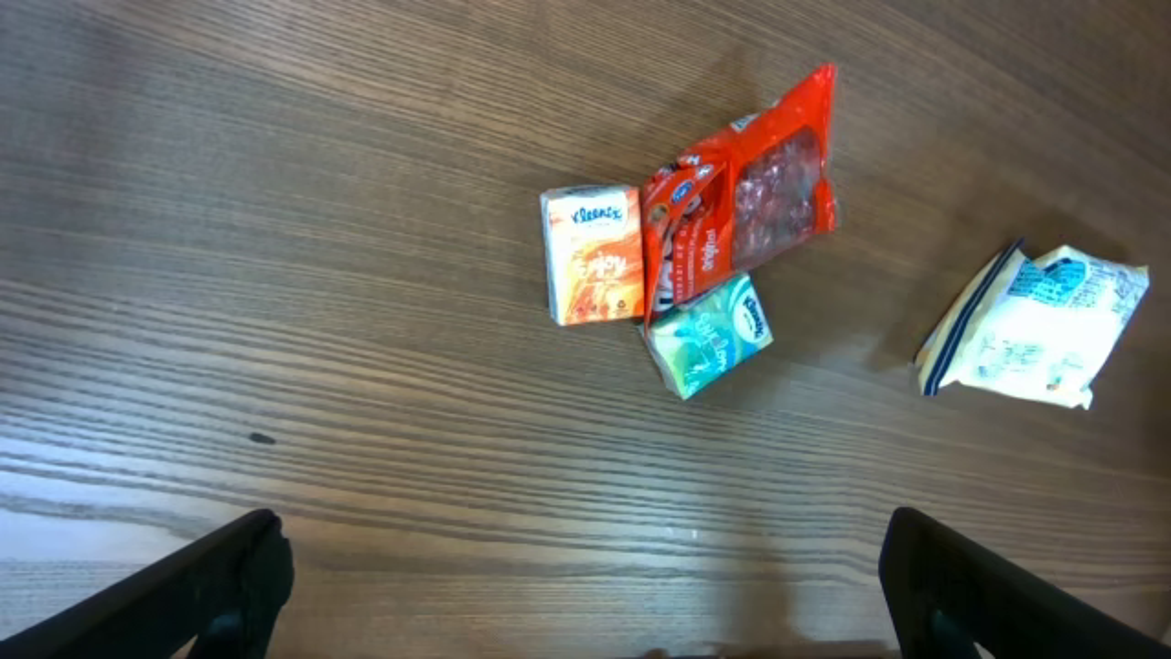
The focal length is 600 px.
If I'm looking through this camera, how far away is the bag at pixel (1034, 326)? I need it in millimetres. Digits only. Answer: 434
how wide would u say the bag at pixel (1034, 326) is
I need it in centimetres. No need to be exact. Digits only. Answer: 14
